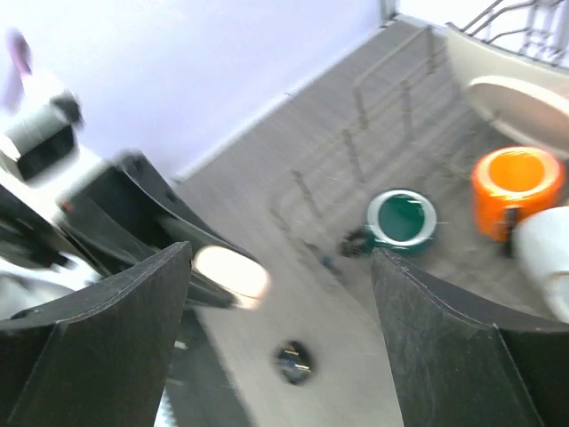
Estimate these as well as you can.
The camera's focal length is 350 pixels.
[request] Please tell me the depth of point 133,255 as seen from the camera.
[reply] 22.8 cm
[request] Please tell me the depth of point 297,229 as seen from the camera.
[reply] 58.1 cm
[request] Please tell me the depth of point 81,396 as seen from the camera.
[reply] 7.2 cm
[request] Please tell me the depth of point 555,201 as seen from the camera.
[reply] 36.8 cm
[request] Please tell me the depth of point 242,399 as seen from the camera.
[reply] 46.8 cm
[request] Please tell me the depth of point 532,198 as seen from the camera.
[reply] 35.8 cm
